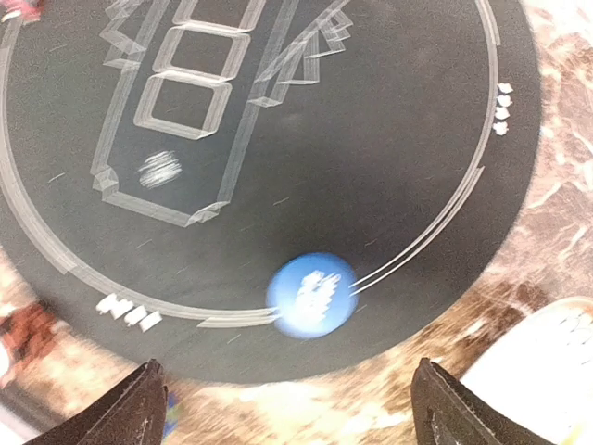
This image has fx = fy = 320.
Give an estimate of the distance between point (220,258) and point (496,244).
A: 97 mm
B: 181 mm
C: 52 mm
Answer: B
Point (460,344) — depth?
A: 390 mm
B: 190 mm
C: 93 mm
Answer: B
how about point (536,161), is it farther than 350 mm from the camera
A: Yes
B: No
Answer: B
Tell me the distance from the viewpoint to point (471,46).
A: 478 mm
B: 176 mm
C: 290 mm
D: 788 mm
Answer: B
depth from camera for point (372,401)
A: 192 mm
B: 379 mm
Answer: A
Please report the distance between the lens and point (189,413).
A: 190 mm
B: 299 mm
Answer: A
